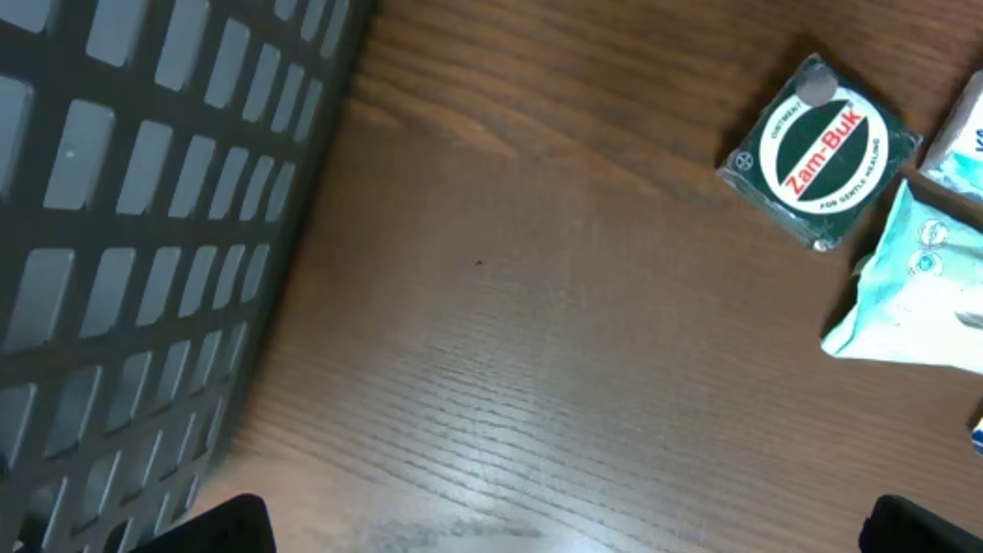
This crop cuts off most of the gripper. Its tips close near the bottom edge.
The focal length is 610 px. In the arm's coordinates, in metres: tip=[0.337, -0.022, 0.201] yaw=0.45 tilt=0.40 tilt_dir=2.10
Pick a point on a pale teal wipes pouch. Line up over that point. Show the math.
Pale teal wipes pouch: at (982, 305)
Going straight down, the gripper lands at: (574, 360)
Gap right in the picture ≈ 0.175 m
Gap up in the picture ≈ 0.030 m
Picture right, in the arm's axes = (cos(yaw), sin(yaw)) = (cos(0.45), sin(0.45)) = (0.900, 0.435)
Picture up, in the arm's axes = (-sin(yaw), cos(yaw)) = (-0.435, 0.900)
Move = gap right × picture right + gap up × picture up = 0.175 × (0.900, 0.435) + 0.030 × (-0.435, 0.900) = (0.144, 0.103) m
New position = tip + move = (0.337, -0.022) + (0.144, 0.103) = (0.481, 0.081) m
Distance to move = √(0.144² + 0.103²) = 0.177 m
Already lined up (within 0.02 m)? 0.177 ≥ 0.02, so no
